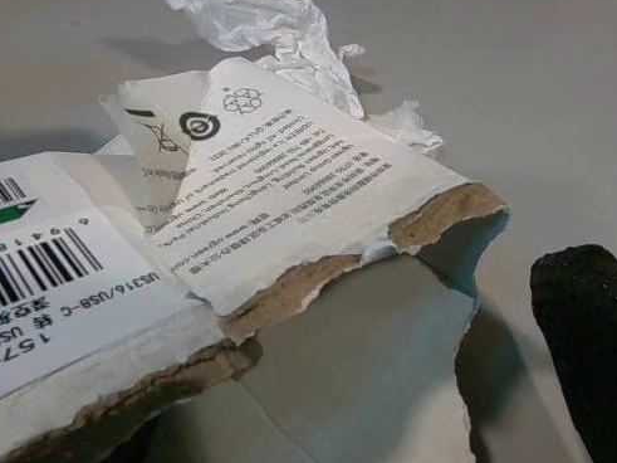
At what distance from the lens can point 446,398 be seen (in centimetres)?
7.9

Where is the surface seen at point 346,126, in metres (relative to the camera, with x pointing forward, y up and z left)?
(0.124, 0.026, -0.009)

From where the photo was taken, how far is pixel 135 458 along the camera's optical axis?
71 millimetres

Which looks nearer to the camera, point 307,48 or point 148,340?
point 148,340

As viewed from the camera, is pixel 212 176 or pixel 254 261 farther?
pixel 212 176

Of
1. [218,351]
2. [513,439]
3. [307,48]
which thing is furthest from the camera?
[307,48]

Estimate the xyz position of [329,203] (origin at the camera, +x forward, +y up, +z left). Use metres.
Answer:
(0.096, 0.005, -0.004)

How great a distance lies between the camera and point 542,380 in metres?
0.103

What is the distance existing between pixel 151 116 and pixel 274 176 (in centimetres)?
4.0

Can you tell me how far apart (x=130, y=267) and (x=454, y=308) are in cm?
5.4

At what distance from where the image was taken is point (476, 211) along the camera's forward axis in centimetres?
8.6

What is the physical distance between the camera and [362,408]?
2.94 inches

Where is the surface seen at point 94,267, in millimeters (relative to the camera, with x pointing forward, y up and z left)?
(84, -6, 35)

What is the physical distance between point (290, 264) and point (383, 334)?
0.019 metres

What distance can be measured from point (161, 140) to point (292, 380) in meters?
0.073

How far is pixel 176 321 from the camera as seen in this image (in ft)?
0.244

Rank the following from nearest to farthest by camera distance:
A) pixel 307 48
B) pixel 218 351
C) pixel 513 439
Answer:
pixel 218 351
pixel 513 439
pixel 307 48

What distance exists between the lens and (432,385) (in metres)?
0.079

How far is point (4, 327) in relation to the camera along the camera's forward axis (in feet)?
0.236

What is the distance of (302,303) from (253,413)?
17mm

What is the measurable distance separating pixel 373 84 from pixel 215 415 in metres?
0.163

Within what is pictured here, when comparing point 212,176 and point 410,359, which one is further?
point 212,176

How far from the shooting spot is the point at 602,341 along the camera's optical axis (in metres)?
0.076
